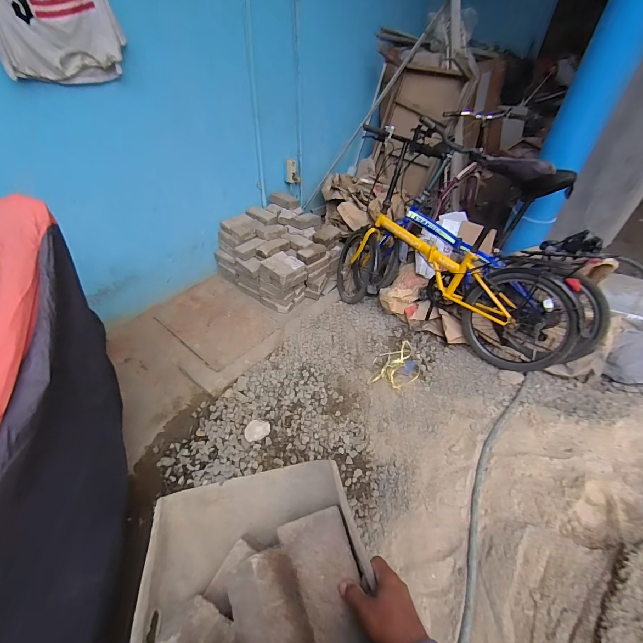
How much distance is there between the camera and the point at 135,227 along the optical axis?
6.478ft

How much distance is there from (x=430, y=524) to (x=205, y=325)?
1652 millimetres

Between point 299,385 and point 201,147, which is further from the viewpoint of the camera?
point 201,147

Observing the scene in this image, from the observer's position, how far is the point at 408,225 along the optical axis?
221.1 cm

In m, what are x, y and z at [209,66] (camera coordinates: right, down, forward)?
(-0.629, -1.437, 1.872)

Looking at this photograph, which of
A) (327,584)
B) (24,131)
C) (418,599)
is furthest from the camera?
(24,131)

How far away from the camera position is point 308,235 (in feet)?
7.79

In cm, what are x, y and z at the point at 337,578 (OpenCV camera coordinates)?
(2.4, 37.9, 48.9)

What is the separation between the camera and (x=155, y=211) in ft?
6.64

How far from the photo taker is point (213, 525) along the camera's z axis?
0.60 m

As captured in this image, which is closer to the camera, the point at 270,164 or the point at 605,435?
the point at 605,435

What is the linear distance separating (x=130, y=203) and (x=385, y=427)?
1.85 m

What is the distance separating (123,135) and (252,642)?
2.13 m

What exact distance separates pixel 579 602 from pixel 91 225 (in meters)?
2.49

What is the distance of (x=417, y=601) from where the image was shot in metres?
1.04

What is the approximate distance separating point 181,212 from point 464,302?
1.80 metres

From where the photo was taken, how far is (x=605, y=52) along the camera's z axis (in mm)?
1437

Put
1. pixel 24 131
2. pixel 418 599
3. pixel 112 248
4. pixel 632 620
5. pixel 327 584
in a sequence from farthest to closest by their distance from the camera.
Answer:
pixel 112 248 > pixel 24 131 > pixel 418 599 > pixel 632 620 > pixel 327 584

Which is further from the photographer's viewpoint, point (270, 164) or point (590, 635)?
point (270, 164)

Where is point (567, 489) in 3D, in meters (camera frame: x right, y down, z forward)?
(0.859, 0.587, 1.159)

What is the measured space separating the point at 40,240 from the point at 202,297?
1410 millimetres

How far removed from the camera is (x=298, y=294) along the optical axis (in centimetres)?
228.4

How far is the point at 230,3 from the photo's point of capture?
1.76m
